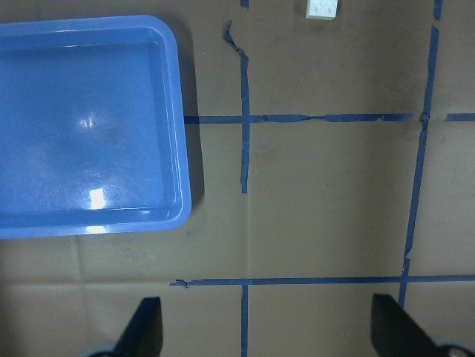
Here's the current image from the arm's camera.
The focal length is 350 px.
For the jaws to reach the shallow blue plastic tray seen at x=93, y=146, they need to travel 208mm left, 66mm up and 309mm forward.
